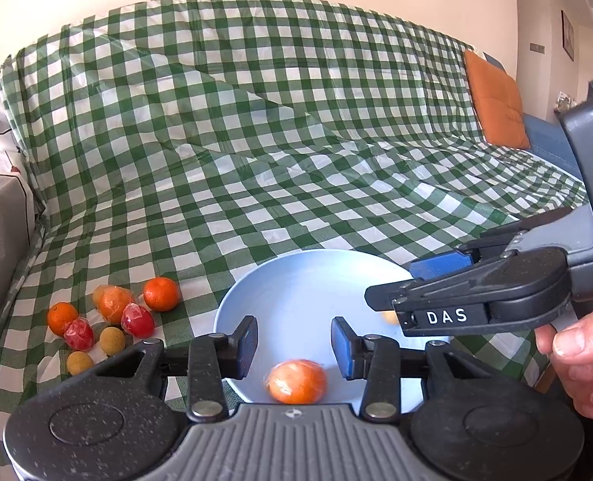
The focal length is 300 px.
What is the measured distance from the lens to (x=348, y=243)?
0.385 metres

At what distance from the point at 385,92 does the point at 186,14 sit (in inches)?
22.13

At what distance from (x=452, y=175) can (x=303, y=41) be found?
477 mm

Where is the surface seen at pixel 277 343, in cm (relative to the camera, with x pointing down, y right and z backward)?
(8.9, -1.6, -24.3)

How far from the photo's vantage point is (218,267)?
339 millimetres

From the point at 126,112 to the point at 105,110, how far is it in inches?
1.84

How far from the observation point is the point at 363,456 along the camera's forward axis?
44mm

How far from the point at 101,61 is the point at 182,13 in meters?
0.202

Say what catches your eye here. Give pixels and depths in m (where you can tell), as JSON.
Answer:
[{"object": "light blue plate", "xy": [272, 289], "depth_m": 0.293}, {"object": "small tan fruit", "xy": [389, 317]}, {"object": "wrapped orange fruit", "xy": [298, 382], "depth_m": 0.180}]

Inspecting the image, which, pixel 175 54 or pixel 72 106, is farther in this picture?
pixel 175 54

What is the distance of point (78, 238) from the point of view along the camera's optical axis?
15.03 inches

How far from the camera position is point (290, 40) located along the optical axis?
592 millimetres

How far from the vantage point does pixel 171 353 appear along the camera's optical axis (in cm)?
8.9

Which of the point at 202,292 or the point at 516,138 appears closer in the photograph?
the point at 202,292

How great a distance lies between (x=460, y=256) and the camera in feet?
0.609

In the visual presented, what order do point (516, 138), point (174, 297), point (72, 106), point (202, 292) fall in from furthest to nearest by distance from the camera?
point (516, 138) > point (72, 106) > point (202, 292) > point (174, 297)

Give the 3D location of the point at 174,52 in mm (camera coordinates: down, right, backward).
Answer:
(-394, -251, -486)

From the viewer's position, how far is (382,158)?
575 millimetres
